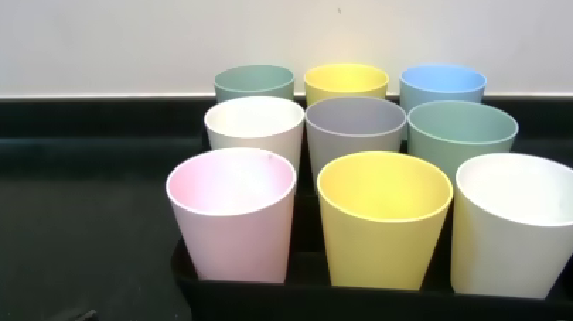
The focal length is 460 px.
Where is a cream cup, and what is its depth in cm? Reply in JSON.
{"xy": [522, 222], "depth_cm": 23.6}
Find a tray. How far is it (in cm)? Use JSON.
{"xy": [399, 311], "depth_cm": 27.3}
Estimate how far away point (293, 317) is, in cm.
28.2
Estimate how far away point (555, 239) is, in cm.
23.8
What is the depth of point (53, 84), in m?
0.526
